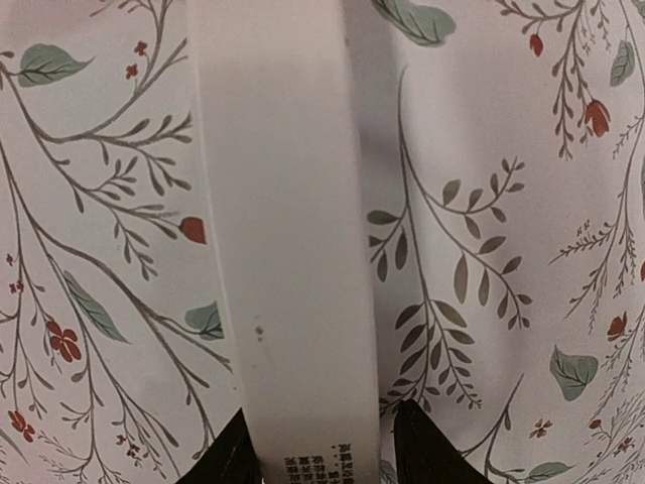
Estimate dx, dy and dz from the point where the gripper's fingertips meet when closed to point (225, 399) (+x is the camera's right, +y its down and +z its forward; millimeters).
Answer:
(-31, -4, 1)

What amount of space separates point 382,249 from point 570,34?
3.51 inches

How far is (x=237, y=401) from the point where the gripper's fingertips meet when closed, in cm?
2.8

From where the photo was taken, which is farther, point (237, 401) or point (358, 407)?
point (237, 401)

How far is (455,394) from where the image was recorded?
0.10 m

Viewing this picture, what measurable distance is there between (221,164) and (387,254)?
1.90 inches

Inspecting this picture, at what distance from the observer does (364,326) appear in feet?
0.20

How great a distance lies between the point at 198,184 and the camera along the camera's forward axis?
80 millimetres

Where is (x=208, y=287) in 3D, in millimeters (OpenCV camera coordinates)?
(-30, 12, 86)

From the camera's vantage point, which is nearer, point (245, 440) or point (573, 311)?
point (245, 440)

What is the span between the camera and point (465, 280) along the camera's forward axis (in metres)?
0.09

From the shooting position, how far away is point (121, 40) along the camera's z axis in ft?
0.23

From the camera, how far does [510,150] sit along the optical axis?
80 mm

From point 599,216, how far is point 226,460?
0.407 ft

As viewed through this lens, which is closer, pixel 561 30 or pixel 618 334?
pixel 561 30

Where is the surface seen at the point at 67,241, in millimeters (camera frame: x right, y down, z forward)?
(-76, 0, 82)

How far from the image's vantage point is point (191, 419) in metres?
0.10

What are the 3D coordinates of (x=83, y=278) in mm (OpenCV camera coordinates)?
(-72, 11, 85)

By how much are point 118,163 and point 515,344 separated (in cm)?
12.7

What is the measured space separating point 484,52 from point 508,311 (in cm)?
7.3

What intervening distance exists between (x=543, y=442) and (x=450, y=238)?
104 mm

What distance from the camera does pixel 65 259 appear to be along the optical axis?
0.08m

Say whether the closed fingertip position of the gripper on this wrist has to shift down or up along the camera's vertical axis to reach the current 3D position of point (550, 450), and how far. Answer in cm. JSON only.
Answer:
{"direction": "down", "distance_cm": 3.8}

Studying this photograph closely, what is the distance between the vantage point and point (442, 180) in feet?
0.27

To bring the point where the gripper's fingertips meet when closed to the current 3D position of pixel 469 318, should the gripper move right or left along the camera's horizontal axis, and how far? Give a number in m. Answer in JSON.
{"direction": "right", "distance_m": 0.040}
